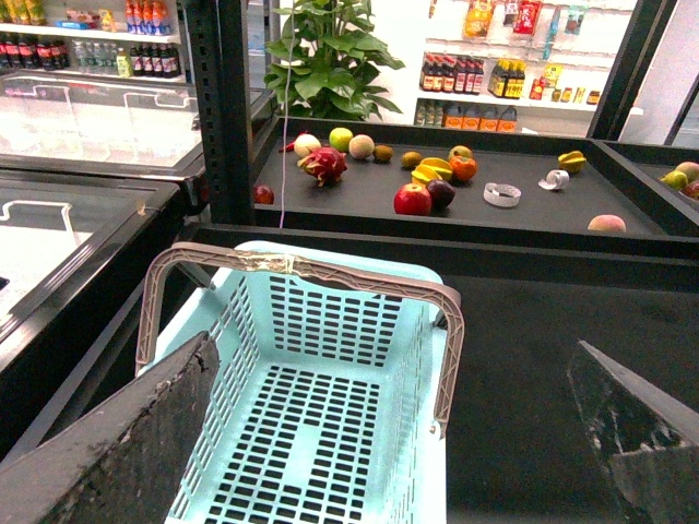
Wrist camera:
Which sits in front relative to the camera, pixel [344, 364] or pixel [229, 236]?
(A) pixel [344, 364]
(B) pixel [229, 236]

A

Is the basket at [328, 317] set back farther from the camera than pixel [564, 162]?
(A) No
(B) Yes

A

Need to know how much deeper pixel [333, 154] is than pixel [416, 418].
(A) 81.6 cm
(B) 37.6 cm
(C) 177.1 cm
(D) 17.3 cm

A

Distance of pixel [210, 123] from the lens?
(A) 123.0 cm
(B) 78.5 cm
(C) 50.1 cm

B

